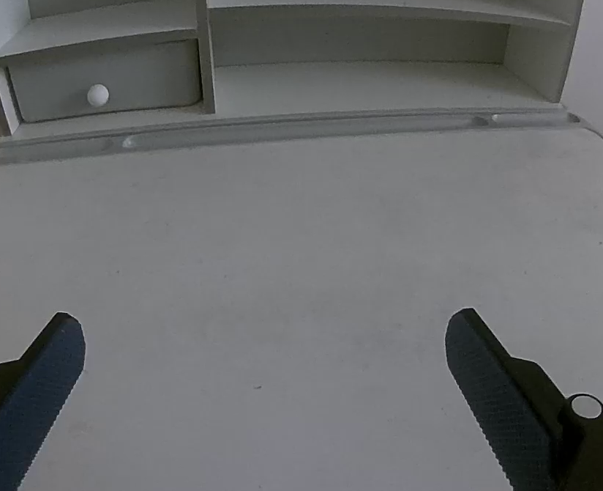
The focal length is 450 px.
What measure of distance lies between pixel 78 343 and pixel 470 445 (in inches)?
9.07

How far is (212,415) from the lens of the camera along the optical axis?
0.820ft

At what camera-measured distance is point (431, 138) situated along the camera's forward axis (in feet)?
1.558

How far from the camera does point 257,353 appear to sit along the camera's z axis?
0.928 feet

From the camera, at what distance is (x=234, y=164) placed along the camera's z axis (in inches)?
16.88

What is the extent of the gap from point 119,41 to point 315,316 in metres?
0.354

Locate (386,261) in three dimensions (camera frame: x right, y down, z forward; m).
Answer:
(0.066, 0.013, 0.345)

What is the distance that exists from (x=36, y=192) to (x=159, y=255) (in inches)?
6.54

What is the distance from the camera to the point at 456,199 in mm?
401

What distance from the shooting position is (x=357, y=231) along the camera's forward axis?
14.43 inches

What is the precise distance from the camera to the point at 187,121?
480mm

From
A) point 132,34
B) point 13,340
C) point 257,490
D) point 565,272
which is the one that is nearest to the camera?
point 257,490

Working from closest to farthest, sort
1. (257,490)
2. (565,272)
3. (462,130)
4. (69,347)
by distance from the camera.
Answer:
(69,347)
(257,490)
(565,272)
(462,130)

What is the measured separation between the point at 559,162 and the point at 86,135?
0.545 metres

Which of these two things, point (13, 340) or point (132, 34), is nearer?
point (13, 340)

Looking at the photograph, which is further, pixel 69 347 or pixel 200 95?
pixel 200 95

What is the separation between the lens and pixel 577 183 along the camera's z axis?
428mm

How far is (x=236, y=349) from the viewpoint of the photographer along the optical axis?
0.931 feet

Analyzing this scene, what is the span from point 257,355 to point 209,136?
0.268 meters

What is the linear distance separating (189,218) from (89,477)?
226mm

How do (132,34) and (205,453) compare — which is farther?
(132,34)

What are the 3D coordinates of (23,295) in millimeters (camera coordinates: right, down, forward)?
(-211, 44, 297)

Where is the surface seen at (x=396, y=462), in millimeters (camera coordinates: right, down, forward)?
(56, 125, 233)
